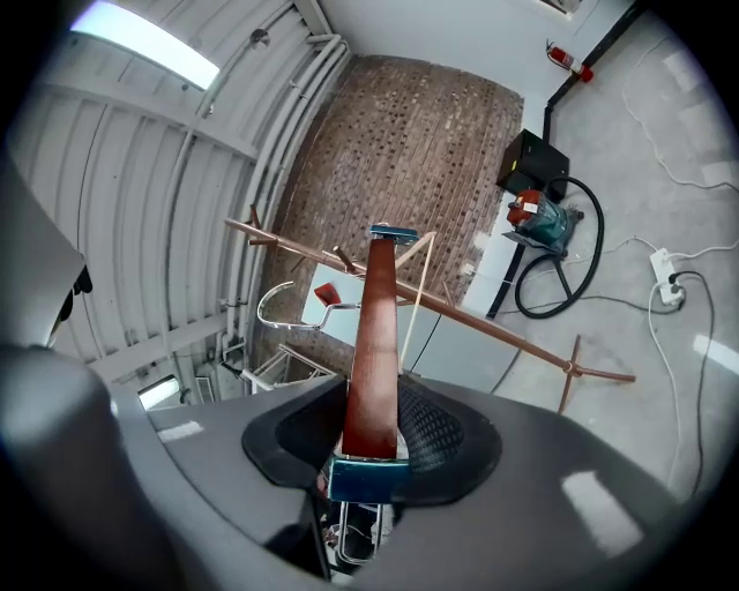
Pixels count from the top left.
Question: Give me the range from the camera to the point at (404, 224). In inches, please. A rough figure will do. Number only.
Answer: 59

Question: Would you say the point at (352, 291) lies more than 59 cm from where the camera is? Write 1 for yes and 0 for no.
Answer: 1

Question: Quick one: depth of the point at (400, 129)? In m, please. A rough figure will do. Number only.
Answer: 1.33

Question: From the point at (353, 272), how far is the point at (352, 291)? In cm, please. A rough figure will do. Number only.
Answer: 57

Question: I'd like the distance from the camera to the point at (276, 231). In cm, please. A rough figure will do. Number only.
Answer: 177

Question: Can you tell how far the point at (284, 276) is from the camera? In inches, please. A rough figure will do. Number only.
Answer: 72

